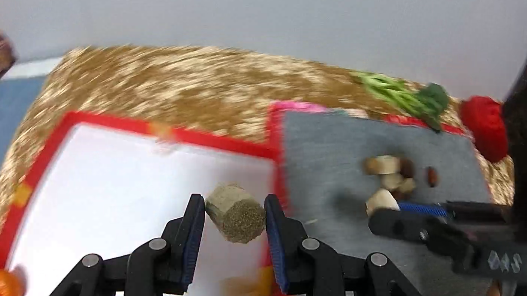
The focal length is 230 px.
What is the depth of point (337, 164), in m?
0.24
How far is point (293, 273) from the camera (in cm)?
6.9
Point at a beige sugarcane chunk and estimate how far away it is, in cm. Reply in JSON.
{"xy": [236, 212], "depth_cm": 11.3}
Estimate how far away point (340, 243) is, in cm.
19.2
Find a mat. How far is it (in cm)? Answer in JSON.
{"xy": [349, 150], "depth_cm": 25.8}
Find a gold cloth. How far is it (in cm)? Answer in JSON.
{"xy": [169, 82], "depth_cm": 31.1}
